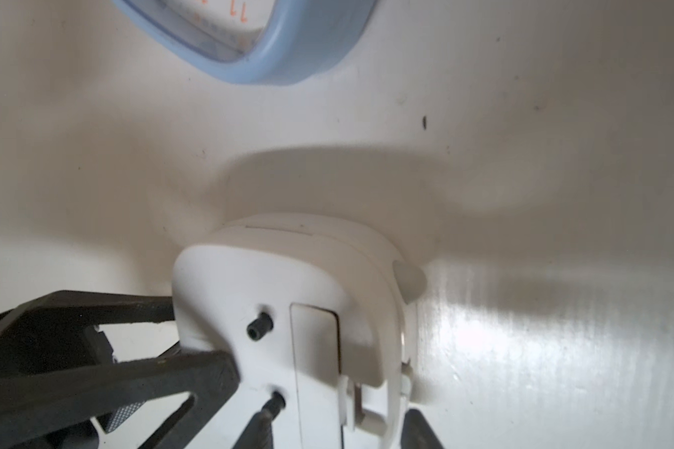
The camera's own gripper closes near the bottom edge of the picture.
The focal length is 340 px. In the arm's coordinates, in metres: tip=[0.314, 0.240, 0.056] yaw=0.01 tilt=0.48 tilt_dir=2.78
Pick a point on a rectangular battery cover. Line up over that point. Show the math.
Rectangular battery cover: at (315, 387)
Spot straight below the gripper: (349, 402)
Error right in the picture ≈ -0.012 m
Error up in the picture ≈ 0.002 m
Picture right, in the arm's axes = (cos(yaw), sin(yaw)) = (cos(0.01), sin(0.01)) = (1.000, 0.010)
Picture up, in the arm's axes = (-sin(yaw), cos(yaw)) = (-0.010, 1.000)
Move = error right * picture right + error up * picture up = -0.012 * (1.000, 0.010) + 0.002 * (-0.010, 1.000) = (-0.012, 0.002) m
New position = tip + move = (0.314, 0.240) + (-0.012, 0.002) = (0.302, 0.242) m
Distance to move = sqrt((-0.012)^2 + 0.002^2) = 0.012 m
Lined up before the move (within 0.02 m)? 0.012 < 0.02, so yes
